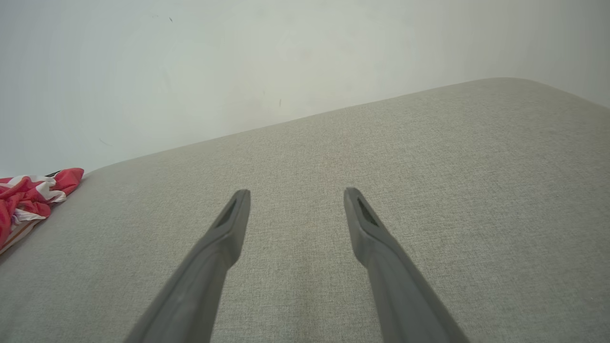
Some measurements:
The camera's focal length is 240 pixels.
Find the real distance, not the image one, between the spot at pixel column 116, row 196 and the spot at pixel column 234, row 100.
[a] 6.9 in
[b] 30.8 in
[c] 3.3 in
[d] 14.6 in
=> d
Now find how far the spot at pixel column 78, row 15 is from the spot at pixel column 551, row 196.
[a] 36.2 in
[b] 7.8 in
[c] 3.6 in
[d] 16.8 in
=> a
am i right that the spot at pixel column 551, row 196 is further from camera than the spot at pixel column 234, row 100
[a] No
[b] Yes
=> a
What's the camera's distance to the spot at pixel column 171, row 262?
[a] 3.4 in
[b] 9.2 in
[c] 15.1 in
[d] 5.6 in
=> b
How far are the spot at pixel column 171, row 262 and the spot at pixel column 65, row 187 from each other?
[a] 36.5 in
[b] 17.1 in
[c] 165.9 in
[d] 77.8 in
=> b
Estimate how far from the lens the spot at pixel column 65, row 187 is.
[a] 10.8 in
[b] 6.4 in
[c] 3.8 in
[d] 18.1 in
=> d
